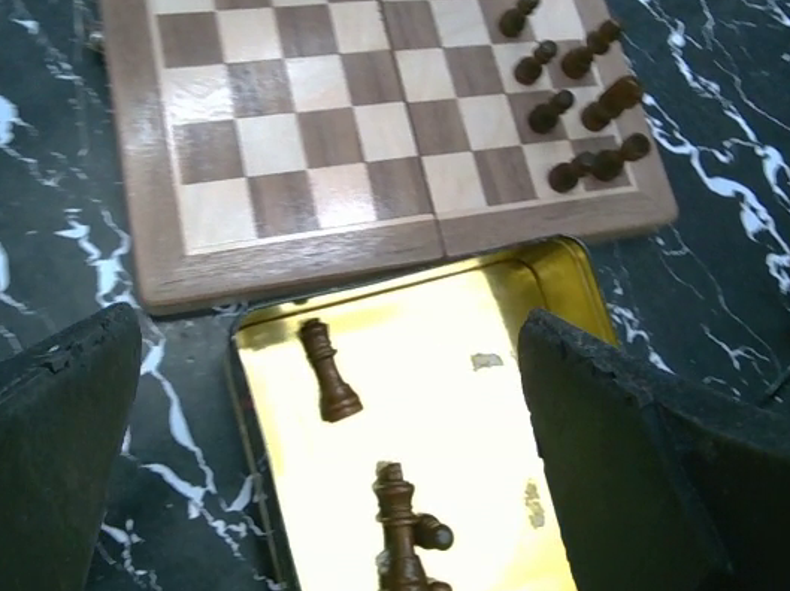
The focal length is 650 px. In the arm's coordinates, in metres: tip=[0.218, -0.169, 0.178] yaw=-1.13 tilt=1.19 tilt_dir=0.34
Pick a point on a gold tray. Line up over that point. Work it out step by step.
Gold tray: pixel (426, 326)
Spot straight below the gripper: (252, 383)
Error right in the image ~ 0.086 m
Error up in the image ~ 0.030 m
Image right, in the arm's axes = (cos(yaw), sin(yaw)) = (cos(-1.13), sin(-1.13)) = (0.427, -0.904)
Image up, in the arm's axes = (-sin(yaw), cos(yaw)) = (0.904, 0.427)
Move = error right * image right + error up * image up = 0.086 * (0.427, -0.904) + 0.030 * (0.904, 0.427) = (0.064, -0.065) m
Goal = tip + move = (0.218, -0.169) + (0.064, -0.065) = (0.282, -0.234) m
Distance to move = sqrt(0.064**2 + (-0.065)**2) = 0.091 m
Lined up to begin with (within 0.02 m)? 0.091 >= 0.02, so no
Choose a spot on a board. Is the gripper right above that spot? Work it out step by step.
Board: pixel (333, 155)
Spot straight below the gripper: (252, 383)
Error right in the image ~ 0.033 m
Error up in the image ~ 0.108 m
Image right, in the arm's axes = (cos(yaw), sin(yaw)) = (cos(-1.13), sin(-1.13)) = (0.427, -0.904)
Image up, in the arm's axes = (-sin(yaw), cos(yaw)) = (0.904, 0.427)
Move = error right * image right + error up * image up = 0.033 * (0.427, -0.904) + 0.108 * (0.904, 0.427) = (0.112, 0.016) m
Goal = tip + move = (0.218, -0.169) + (0.112, 0.016) = (0.330, -0.153) m
Distance to move = sqrt(0.112**2 + 0.016**2) = 0.113 m
Lined up (within 0.02 m)? 0.113 >= 0.02, so no
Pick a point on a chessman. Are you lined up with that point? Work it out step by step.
Chessman: pixel (412, 529)
Spot straight below the gripper: (252, 383)
Error right in the image ~ 0.072 m
Error up in the image ~ -0.063 m
Image right, in the arm's axes = (cos(yaw), sin(yaw)) = (cos(-1.13), sin(-1.13)) = (0.427, -0.904)
Image up, in the arm's axes = (-sin(yaw), cos(yaw)) = (0.904, 0.427)
Move = error right * image right + error up * image up = 0.072 * (0.427, -0.904) + (-0.063) * (0.904, 0.427) = (-0.026, -0.092) m
Goal = tip + move = (0.218, -0.169) + (-0.026, -0.092) = (0.192, -0.261) m
Distance to move = sqrt((-0.026)**2 + (-0.092)**2) = 0.096 m
Lined up (within 0.02 m)? 0.096 >= 0.02, so no
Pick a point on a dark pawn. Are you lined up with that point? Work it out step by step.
Dark pawn: pixel (532, 64)
Spot straight below the gripper: (252, 383)
Error right in the image ~ 0.140 m
Error up in the image ~ 0.167 m
Image right, in the arm's axes = (cos(yaw), sin(yaw)) = (cos(-1.13), sin(-1.13)) = (0.427, -0.904)
Image up, in the arm's axes = (-sin(yaw), cos(yaw)) = (0.904, 0.427)
Move = error right * image right + error up * image up = 0.140 * (0.427, -0.904) + 0.167 * (0.904, 0.427) = (0.211, -0.055) m
Goal = tip + move = (0.218, -0.169) + (0.211, -0.055) = (0.429, -0.224) m
Distance to move = sqrt(0.211**2 + (-0.055)**2) = 0.218 m
Lined up (within 0.02 m)? 0.218 >= 0.02, so no
